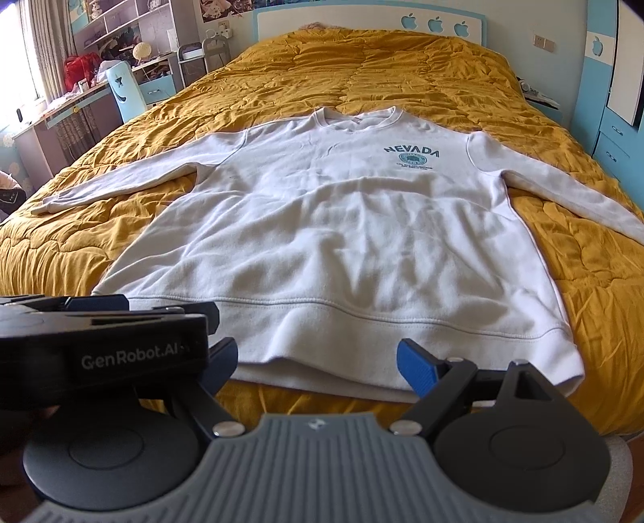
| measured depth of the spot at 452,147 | 0.490 metres |
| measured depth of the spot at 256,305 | 0.229 metres |
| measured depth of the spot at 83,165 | 0.612 metres |
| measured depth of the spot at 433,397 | 0.070 metres |
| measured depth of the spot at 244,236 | 0.295 metres |
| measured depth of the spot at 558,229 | 0.301 metres |
